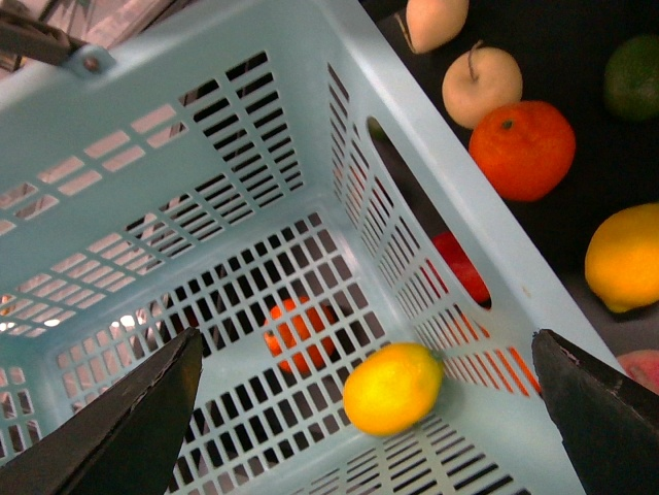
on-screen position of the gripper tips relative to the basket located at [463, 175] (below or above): below
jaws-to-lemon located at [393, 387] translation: right 3.6cm; down 15.1cm; forward 12.2cm
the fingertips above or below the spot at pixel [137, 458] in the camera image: above
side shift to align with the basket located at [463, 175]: right 4.3cm
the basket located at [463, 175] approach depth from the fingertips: 7.6cm
